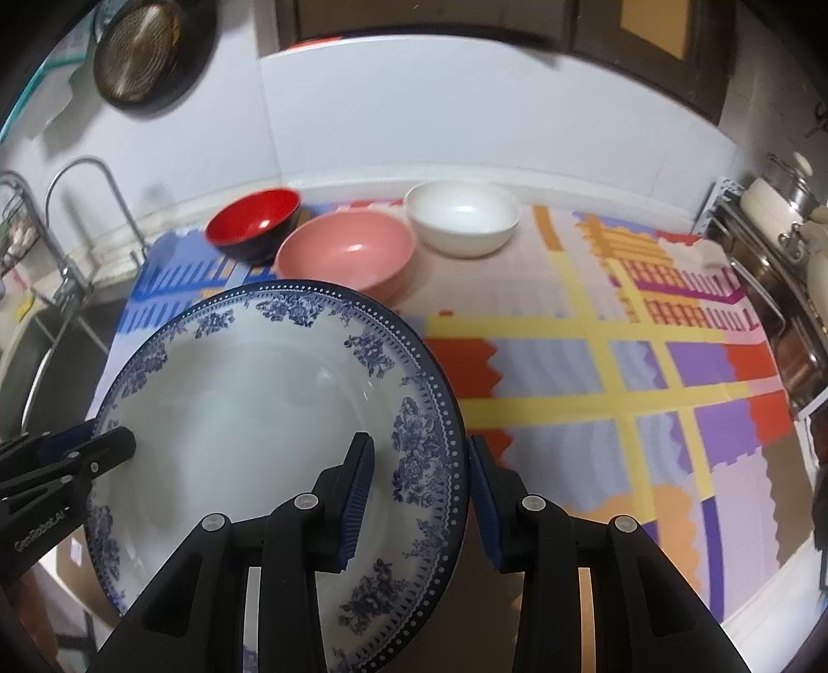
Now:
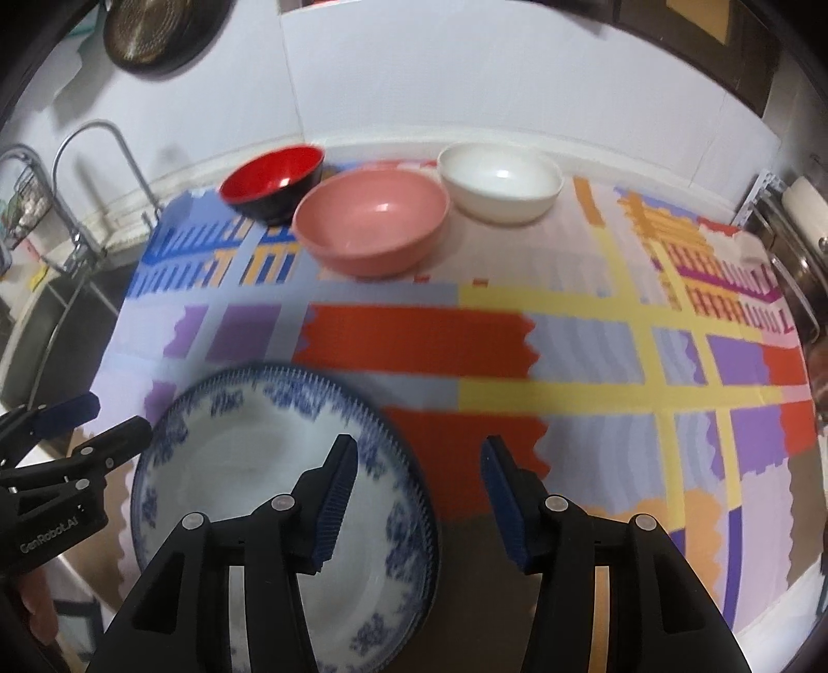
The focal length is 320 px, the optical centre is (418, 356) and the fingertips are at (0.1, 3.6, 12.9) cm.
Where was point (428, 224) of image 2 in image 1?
[397, 262]
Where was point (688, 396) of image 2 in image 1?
[648, 400]
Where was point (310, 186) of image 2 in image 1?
[289, 229]
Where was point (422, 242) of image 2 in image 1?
[391, 279]
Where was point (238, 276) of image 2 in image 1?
[225, 313]
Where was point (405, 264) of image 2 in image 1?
[378, 300]
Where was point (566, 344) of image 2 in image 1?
[527, 363]
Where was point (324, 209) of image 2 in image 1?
[302, 251]
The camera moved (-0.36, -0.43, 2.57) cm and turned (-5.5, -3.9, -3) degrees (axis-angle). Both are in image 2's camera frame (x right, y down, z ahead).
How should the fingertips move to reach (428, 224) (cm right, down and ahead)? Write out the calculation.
In image 1: (397, 262)
Lens distortion: small
Corrected for the turn = (397, 262) rotated by (5.5, 3.9, 3) degrees = (424, 227)
Shift in x = 424 - 428 = -4 px, too small to triangulate
Depth by eye ≈ 24.5 cm
Right of the camera ≈ 0.8 cm
Down from the camera ≈ -10.8 cm
From the fingertips = (right, down, depth) - fingertips = (0.8, -10.8, 24.5) - (0.1, 3.6, 12.9) = (0.7, -14.4, 11.6) cm
Would closing now pinch that exact spot? no
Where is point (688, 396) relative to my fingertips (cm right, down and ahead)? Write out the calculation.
In image 1: (648, 400)
Lens distortion: too large to triangulate
Depth by eye ≈ 19.2 cm
Right of the camera ≈ 22.2 cm
Down from the camera ≈ 3.3 cm
From the fingertips = (right, down, depth) - fingertips = (22.2, 3.3, 19.2) - (0.1, 3.6, 12.9) = (22.1, -0.3, 6.3) cm
Would closing now pinch that exact spot? no
